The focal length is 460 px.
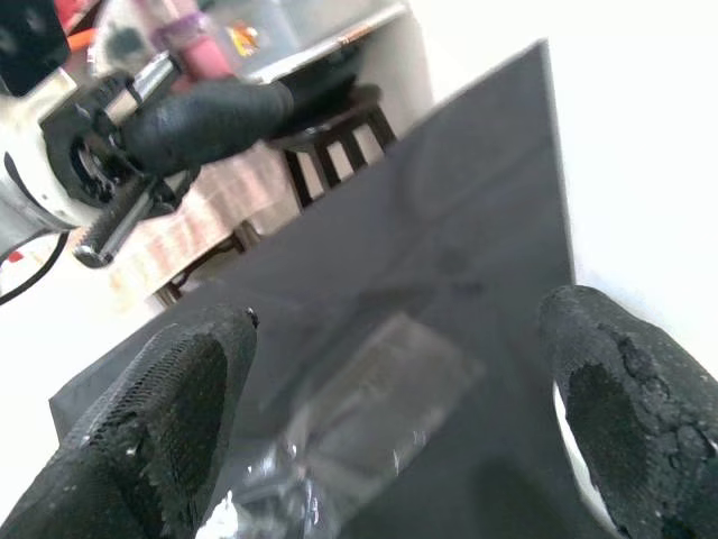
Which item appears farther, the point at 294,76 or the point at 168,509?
the point at 294,76

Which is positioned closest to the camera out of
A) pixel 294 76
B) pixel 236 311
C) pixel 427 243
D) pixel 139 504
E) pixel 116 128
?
pixel 139 504

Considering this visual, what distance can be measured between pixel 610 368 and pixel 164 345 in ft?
0.237

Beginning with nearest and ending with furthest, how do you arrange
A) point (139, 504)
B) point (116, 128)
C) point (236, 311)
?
point (139, 504), point (236, 311), point (116, 128)

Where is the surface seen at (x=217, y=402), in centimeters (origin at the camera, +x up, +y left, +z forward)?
(-2.3, 2.4, 7.8)

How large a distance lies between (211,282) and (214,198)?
1.826 feet

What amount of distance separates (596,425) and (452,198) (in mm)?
244

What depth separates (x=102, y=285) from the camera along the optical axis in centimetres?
77.7

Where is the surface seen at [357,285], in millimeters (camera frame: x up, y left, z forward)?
(-12, 1, 266)

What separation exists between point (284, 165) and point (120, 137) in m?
0.763

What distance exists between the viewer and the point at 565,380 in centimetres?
8.5

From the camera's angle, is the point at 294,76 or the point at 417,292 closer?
the point at 417,292

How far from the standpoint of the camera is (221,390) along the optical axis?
7.9 cm

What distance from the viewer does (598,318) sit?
0.078 meters

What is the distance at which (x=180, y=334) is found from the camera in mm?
77

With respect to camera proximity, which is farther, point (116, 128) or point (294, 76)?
point (294, 76)

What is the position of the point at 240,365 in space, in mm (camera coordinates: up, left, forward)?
(-19, 23, 87)

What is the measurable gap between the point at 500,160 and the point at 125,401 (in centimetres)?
31.0

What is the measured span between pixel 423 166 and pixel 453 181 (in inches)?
1.78

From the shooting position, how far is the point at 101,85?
0.609 feet

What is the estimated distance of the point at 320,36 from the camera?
2.430 feet

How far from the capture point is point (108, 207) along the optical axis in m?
0.169

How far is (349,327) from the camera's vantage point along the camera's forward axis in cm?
23.7
